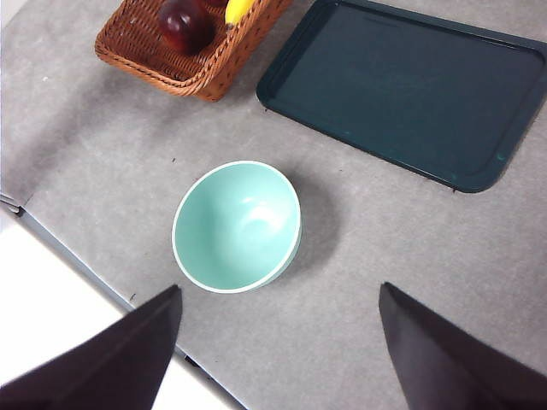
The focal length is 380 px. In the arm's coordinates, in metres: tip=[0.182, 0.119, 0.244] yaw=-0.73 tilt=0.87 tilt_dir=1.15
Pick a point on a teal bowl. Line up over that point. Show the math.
Teal bowl: pixel (238, 225)
Going straight down, the gripper lands at: (372, 354)
Error right in the picture ≈ -0.119 m
Error up in the picture ≈ 0.121 m
Picture right, in the arm's axes = (cos(yaw), sin(yaw)) = (cos(-0.73), sin(-0.73)) = (0.745, -0.667)
Picture up, in the arm's axes = (-sin(yaw), cos(yaw)) = (0.667, 0.745)
Move = error right × picture right + error up × picture up = -0.119 × (0.745, -0.667) + 0.121 × (0.667, 0.745) = (-0.008, 0.170) m
Goal = tip + move = (0.182, 0.119) + (-0.008, 0.170) = (0.174, 0.289) m
Distance to move = √((-0.008)² + 0.170²) = 0.170 m
Already lined up (within 0.02 m)? 0.170 ≥ 0.02, so no
